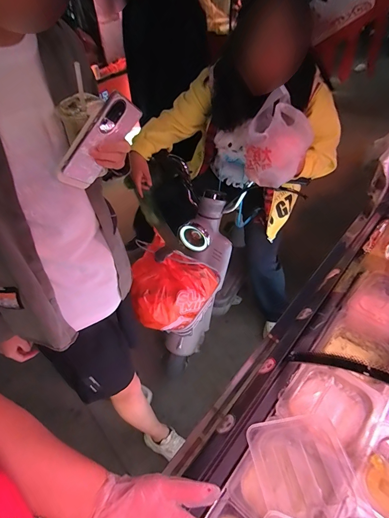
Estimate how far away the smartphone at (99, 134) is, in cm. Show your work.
Edge pixels: (126, 99), (70, 185)
Real size across the view ~ 18.5 cm
Size in the image = sqrt((126 - 70)**2 + (185 - 99)**2) = 103 px
Focal length ~ 300 px
Depth = focal length * real size / size in the image = 300 * 18.5 / 103 = 53.9 cm
